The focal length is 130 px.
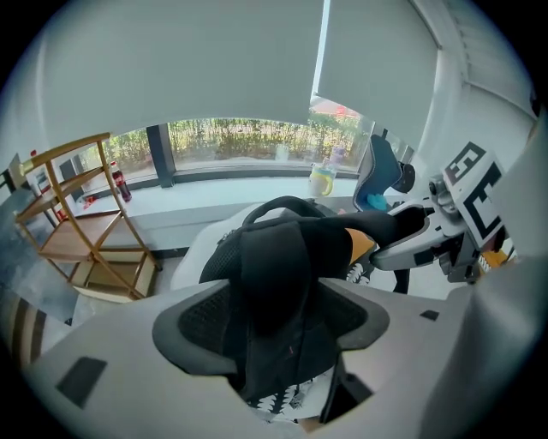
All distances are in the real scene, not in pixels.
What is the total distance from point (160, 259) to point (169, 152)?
2.444ft

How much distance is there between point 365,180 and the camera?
0.673 metres

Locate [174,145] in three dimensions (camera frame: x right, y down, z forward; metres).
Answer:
(-0.660, -0.463, 0.660)

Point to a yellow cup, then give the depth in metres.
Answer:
(322, 180), 0.730 metres

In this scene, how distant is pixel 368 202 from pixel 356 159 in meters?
0.665

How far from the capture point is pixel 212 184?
0.760 meters

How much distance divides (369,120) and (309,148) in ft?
2.305

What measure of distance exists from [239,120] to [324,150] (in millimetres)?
742

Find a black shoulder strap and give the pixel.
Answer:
(275, 273)

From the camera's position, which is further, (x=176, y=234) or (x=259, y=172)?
(x=259, y=172)

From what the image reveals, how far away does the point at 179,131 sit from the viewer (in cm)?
62.2

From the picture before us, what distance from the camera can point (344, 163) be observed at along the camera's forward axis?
3.872 ft

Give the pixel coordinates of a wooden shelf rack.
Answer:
(80, 224)

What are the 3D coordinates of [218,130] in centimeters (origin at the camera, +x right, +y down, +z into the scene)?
(-36.4, -55.2, 71.3)

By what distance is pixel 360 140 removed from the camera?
1.040 m

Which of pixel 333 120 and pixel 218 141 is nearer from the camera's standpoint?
pixel 218 141

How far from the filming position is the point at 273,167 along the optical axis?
0.937 metres

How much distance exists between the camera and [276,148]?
2.986 feet

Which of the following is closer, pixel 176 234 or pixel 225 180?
pixel 176 234

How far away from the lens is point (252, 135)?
800 millimetres
